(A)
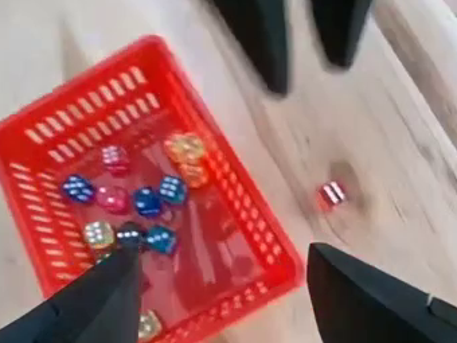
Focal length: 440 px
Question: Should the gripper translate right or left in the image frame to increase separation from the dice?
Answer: right

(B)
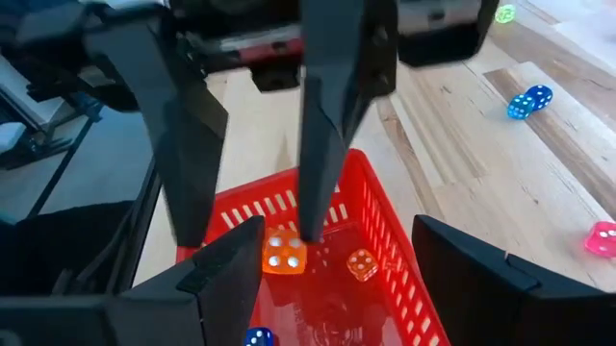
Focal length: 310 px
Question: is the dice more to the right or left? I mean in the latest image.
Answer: right

